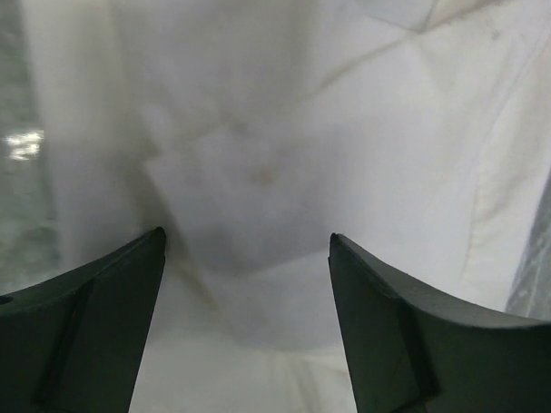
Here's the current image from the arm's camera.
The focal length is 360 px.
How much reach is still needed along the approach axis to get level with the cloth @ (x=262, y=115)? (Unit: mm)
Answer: Something like 47 mm.
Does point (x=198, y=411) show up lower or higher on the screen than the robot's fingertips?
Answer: In the picture, point (x=198, y=411) appears lower than the robot's fingertips.
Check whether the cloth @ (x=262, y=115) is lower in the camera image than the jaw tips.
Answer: No.
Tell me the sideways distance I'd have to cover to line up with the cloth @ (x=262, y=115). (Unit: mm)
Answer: About 6 mm right.
